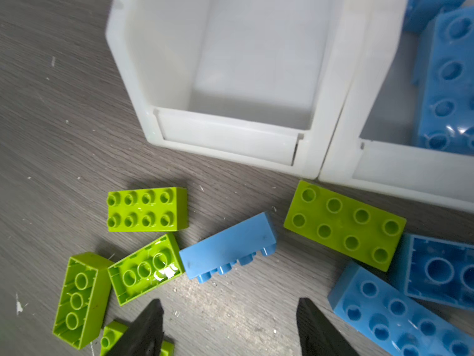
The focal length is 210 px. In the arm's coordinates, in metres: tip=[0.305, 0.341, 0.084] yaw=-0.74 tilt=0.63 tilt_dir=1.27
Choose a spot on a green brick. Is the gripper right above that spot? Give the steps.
Green brick: pixel (144, 269)
Where the gripper would land: (256, 268)
Error right in the picture ≈ -0.092 m
Error up in the picture ≈ -0.005 m
Picture right, in the arm's axes = (cos(yaw), sin(yaw)) = (cos(-0.74), sin(-0.74)) = (0.738, -0.674)
Picture up, in the arm's axes = (-sin(yaw), cos(yaw)) = (0.674, 0.738)
Move = error right * picture right + error up * picture up = -0.092 * (0.738, -0.674) + (-0.005) * (0.674, 0.738) = (-0.071, 0.058) m
New position = tip + move = (0.305, 0.341) + (-0.071, 0.058) = (0.234, 0.399) m
Length of the move = sqrt((-0.071)^2 + 0.058^2) = 0.092 m
Lined up (within 0.02 m)? 0.092 >= 0.02, so no
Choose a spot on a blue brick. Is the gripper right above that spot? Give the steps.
Blue brick: pixel (227, 247)
Where the gripper would land: (256, 268)
Error right in the picture ≈ -0.013 m
Error up in the picture ≈ 0.019 m
Picture right, in the arm's axes = (cos(yaw), sin(yaw)) = (cos(-0.74), sin(-0.74)) = (0.738, -0.674)
Picture up, in the arm's axes = (-sin(yaw), cos(yaw)) = (0.674, 0.738)
Move = error right * picture right + error up * picture up = -0.013 * (0.738, -0.674) + 0.019 * (0.674, 0.738) = (0.003, 0.023) m
New position = tip + move = (0.305, 0.341) + (0.003, 0.023) = (0.308, 0.364) m
Length of the move = sqrt(0.003^2 + 0.023^2) = 0.023 m
Lined up (within 0.02 m)? 0.023 >= 0.02, so no
